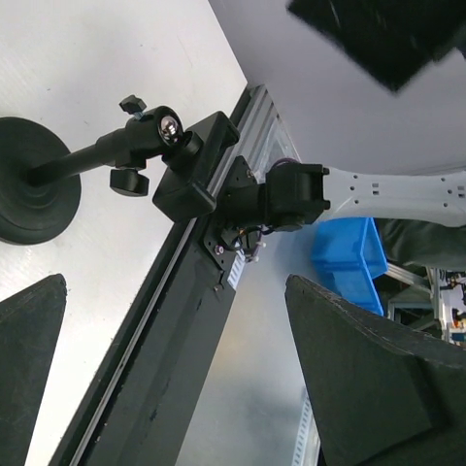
Please tell me the depth of the stand located at (x=22, y=179) as seen from the camera.
=> 31.9 cm
My fingers vs the stand located at (x=22, y=179): how far apart, left to right?
=> 13.0 cm to the left
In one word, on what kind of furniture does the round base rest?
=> Table
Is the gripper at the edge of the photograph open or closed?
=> The gripper is open.
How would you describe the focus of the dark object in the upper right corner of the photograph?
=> Blurred and out of focus
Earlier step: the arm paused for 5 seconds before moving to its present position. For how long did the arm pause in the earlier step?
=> 5 seconds
How far does the black rail located at (x=158, y=369) sit from the gripper fingertips?
=> 32.4 cm
